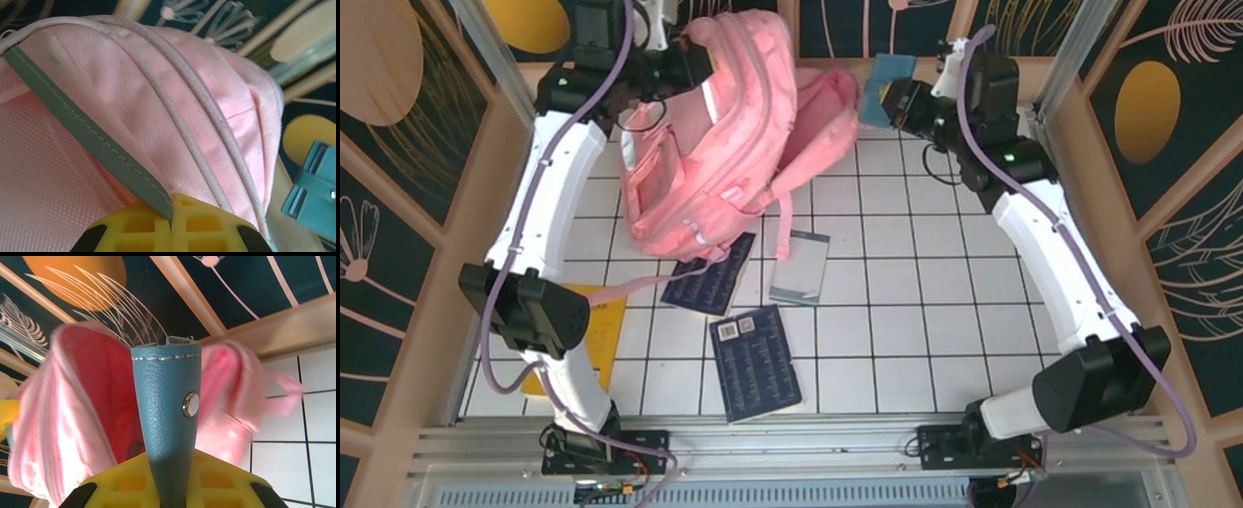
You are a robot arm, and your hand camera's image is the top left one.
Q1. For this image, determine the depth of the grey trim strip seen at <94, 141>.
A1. 2.9 inches.

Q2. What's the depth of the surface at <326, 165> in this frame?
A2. 9.8 inches.

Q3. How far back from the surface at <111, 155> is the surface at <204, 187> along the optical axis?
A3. 1.2 inches.

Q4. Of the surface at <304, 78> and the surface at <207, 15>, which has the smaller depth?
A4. The surface at <207, 15>.

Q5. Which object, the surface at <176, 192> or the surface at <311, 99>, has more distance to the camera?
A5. The surface at <311, 99>.

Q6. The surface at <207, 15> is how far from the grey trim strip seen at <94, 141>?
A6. 16.5 inches.

